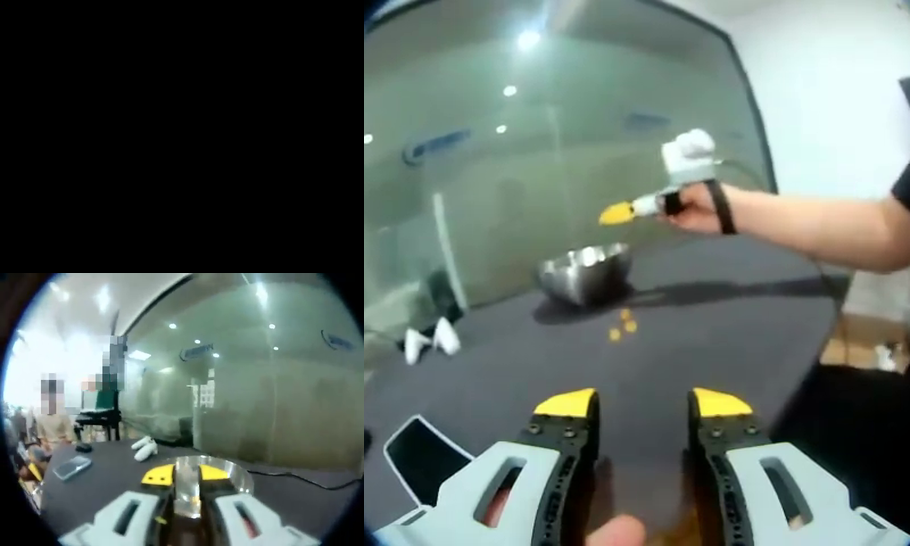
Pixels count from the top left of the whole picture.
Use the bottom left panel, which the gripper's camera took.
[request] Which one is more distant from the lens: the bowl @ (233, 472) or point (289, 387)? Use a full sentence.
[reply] Of the bowl @ (233, 472) and point (289, 387), the more distant from the viewpoint is point (289, 387).
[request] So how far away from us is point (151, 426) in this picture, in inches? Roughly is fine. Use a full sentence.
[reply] Relative to the camera, point (151, 426) sits at a depth of 38 in.
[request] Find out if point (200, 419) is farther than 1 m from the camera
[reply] no
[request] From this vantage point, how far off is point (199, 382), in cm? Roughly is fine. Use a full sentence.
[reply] The camera is separated from point (199, 382) by 62 cm.
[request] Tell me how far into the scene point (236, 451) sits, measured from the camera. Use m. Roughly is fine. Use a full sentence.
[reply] Point (236, 451) sits 0.49 m from the camera.
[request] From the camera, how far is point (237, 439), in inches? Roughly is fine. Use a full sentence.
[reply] The range from the camera to point (237, 439) is 19 in.
